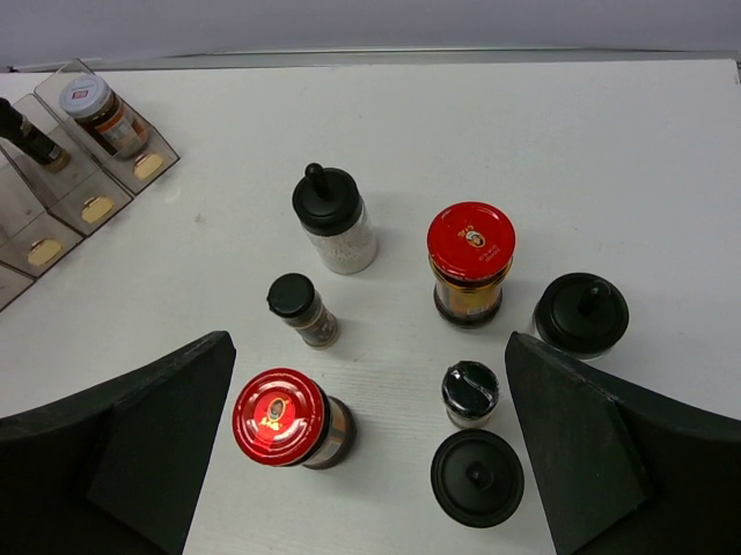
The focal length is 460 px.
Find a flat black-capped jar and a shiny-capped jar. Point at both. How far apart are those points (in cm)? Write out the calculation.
Flat black-capped jar: pixel (477, 476), depth ≈ 26.8 cm
Shiny-capped jar: pixel (470, 392), depth ≈ 32.3 cm
Difference across the image ≈ 3.7 cm
Depth difference = 32.3 − 26.8 = 5.5 cm
Straight-line distance = √(difference across the image² + depth difference²) = √(3.7² + 5.5²) = 6.6 cm
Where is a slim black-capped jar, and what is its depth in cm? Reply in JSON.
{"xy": [301, 306], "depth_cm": 37.6}
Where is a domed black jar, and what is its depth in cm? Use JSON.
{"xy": [581, 311], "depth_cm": 32.5}
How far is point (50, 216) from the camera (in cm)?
53.0
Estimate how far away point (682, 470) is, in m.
0.063
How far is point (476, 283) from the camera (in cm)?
34.1
